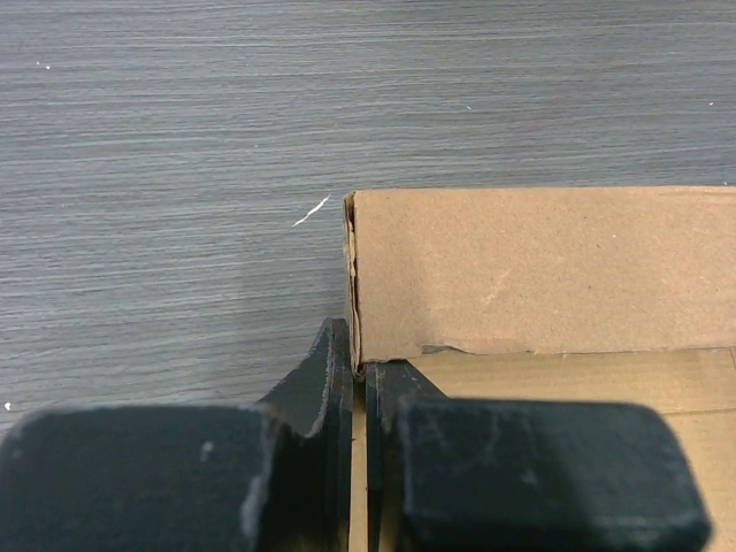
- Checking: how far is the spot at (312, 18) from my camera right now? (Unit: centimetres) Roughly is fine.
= 28
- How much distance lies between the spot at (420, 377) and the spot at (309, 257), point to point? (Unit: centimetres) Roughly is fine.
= 14
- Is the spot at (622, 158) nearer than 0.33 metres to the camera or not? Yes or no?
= yes
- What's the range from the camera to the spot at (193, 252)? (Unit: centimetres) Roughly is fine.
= 22
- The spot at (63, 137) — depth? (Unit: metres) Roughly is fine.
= 0.24
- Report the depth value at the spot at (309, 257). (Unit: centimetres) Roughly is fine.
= 22
